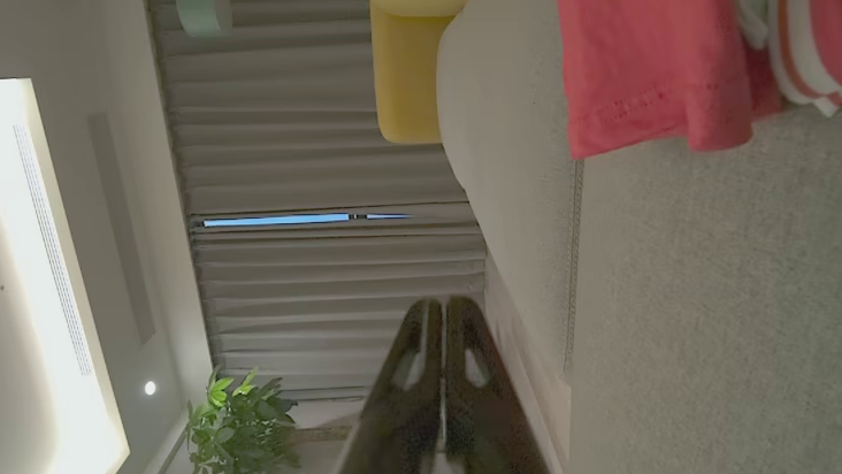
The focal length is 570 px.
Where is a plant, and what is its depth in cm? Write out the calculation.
Pixel: (239, 423)
Opposite edges: (194, 470), (282, 397)
Size in pixels = √((282 − 194)² + (470 − 397)²) = 114 px
Physical size ≈ 66.6 cm
Distance from the camera = focal length × physical size / size in pixels = 570 × 66.6 / 114 = 333.0 cm
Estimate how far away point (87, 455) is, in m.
3.015
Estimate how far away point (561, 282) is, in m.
0.611
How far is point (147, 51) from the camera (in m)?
3.421
